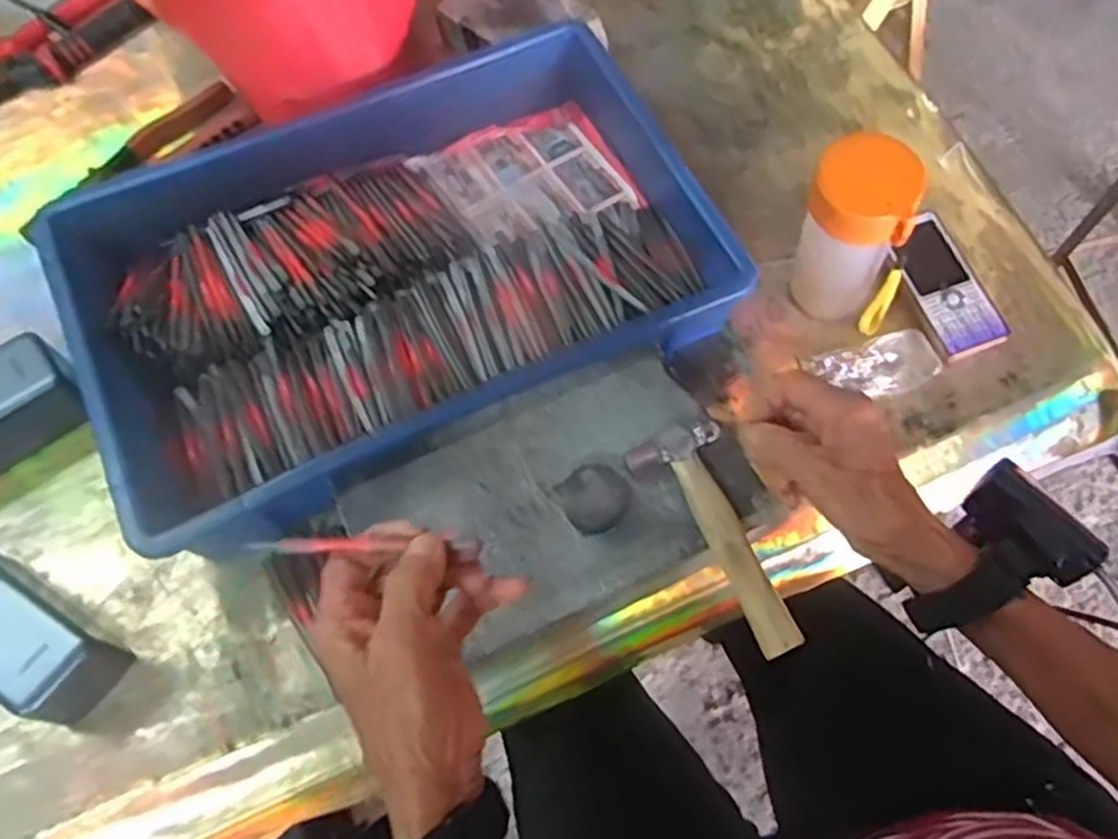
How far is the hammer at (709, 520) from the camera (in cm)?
49.0
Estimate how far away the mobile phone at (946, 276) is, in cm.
62.6
